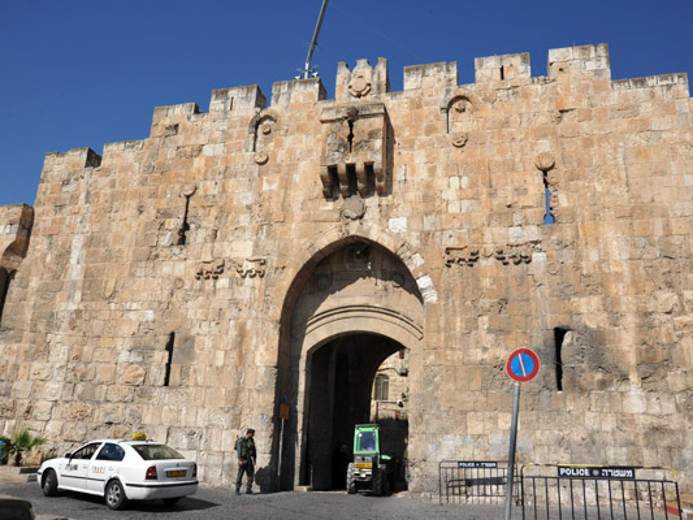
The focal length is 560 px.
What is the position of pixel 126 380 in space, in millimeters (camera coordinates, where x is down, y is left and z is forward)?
(2774, 5066, 13025)

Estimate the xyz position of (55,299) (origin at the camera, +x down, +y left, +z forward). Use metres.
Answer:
(1.00, 7.36, 14.31)

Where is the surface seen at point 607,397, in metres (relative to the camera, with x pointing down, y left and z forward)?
(2.50, -4.77, 10.13)

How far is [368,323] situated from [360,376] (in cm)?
675

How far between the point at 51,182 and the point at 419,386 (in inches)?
448

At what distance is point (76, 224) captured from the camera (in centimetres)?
1486

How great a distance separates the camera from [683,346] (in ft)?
33.0

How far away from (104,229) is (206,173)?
10.1 ft

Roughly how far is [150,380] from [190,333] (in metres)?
1.39

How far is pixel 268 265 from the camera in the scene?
1287 centimetres

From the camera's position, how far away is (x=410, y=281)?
12.5m

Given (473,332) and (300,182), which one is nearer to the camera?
(473,332)

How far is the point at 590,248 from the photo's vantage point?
36.0 feet

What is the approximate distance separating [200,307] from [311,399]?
357 centimetres

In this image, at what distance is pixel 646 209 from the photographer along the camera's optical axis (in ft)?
35.8

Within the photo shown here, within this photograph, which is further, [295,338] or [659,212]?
[295,338]

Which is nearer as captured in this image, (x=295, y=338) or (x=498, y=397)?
(x=498, y=397)

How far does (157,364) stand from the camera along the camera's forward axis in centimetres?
1293

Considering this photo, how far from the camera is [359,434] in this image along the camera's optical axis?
521 inches

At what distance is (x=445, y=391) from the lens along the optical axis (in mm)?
11065

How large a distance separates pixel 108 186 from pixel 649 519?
45.8 feet
